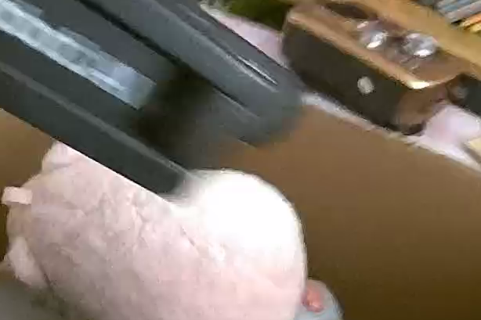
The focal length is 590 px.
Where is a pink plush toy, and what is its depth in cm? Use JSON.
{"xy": [193, 282], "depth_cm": 17.3}
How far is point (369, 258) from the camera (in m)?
0.243
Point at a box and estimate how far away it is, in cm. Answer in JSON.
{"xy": [463, 285], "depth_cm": 22.6}
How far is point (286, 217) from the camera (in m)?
0.191
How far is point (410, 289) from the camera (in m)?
0.242
